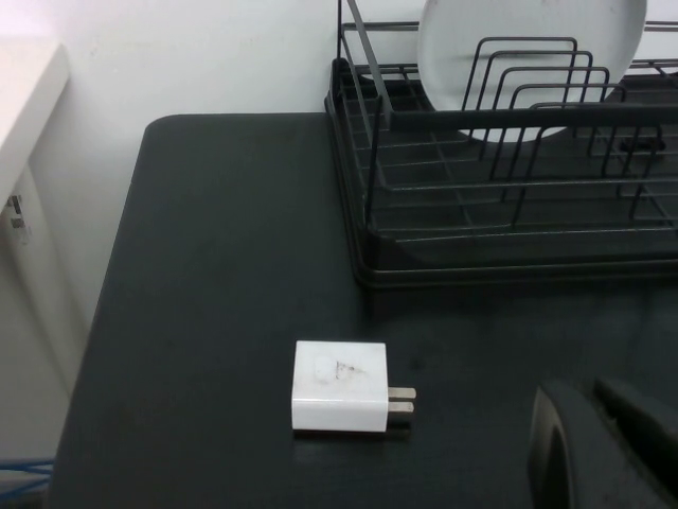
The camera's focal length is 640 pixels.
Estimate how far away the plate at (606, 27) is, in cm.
56.0
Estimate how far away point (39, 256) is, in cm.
74.6
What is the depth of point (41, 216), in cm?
73.1
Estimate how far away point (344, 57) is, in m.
0.70
